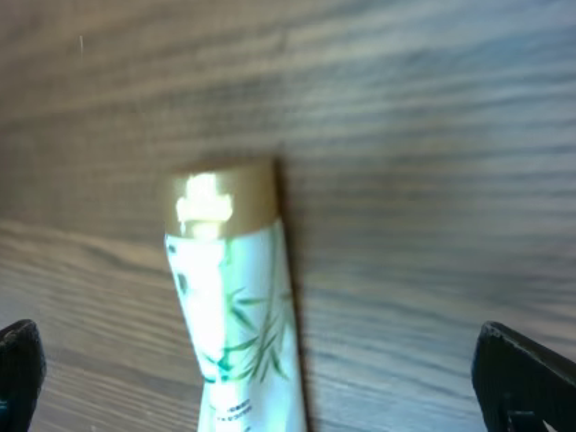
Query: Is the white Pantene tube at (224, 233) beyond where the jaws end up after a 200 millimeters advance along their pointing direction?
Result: no
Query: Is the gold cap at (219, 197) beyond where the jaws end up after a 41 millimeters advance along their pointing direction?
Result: yes
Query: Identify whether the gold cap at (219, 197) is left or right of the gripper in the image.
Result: Left, that's it.
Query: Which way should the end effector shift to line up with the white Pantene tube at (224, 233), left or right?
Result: I'd say left.
